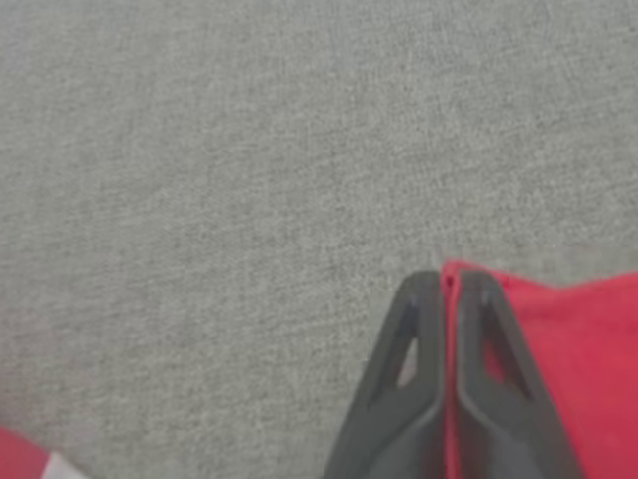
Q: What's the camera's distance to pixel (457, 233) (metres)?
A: About 0.125 m.
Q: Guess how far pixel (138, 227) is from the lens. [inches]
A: About 5.9 in.
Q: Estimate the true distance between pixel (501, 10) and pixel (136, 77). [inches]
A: About 3.5 in.
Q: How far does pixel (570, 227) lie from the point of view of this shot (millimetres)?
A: About 119 mm.
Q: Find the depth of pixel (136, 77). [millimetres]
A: About 182 mm.
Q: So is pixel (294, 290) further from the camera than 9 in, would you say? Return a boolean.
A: False
